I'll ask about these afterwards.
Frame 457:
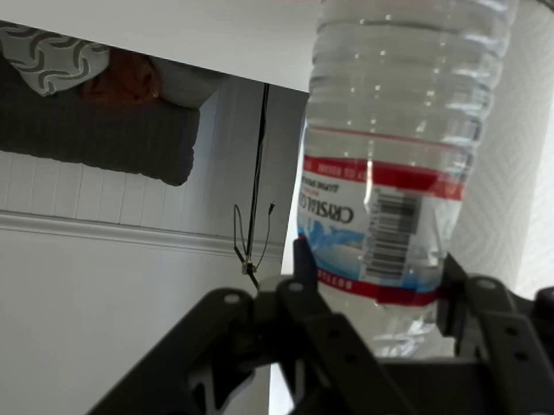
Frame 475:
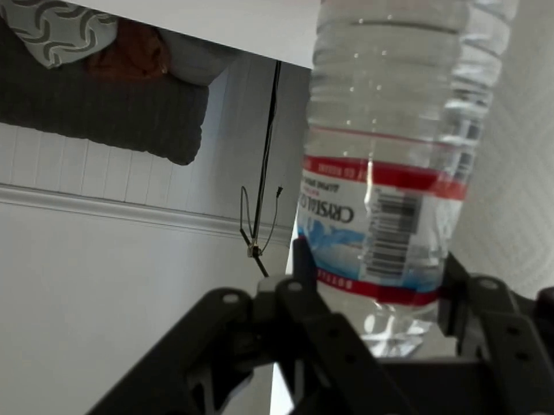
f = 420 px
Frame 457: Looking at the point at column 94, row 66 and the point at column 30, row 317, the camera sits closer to the point at column 94, row 66.
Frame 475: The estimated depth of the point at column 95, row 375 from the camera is 1.9 m.
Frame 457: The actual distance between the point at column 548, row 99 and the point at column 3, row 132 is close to 1.6 m.
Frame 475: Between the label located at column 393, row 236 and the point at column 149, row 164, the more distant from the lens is the point at column 149, row 164.
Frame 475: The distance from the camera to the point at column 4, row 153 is 1.7 m.
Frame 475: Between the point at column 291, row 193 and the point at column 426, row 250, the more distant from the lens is the point at column 291, row 193.
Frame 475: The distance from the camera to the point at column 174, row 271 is 1.8 m.
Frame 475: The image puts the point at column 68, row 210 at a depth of 1.7 m.
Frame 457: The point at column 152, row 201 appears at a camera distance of 1.8 m.
